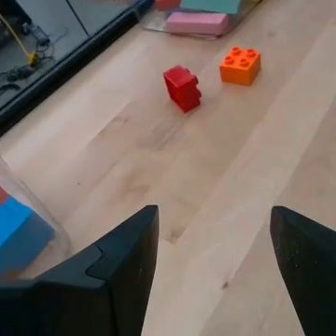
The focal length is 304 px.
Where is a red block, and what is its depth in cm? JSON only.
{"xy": [183, 88], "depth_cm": 28.1}
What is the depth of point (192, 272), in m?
0.20
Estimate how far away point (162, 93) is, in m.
0.33
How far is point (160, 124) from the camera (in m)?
0.30
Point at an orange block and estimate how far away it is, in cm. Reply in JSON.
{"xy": [241, 64], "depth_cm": 29.3}
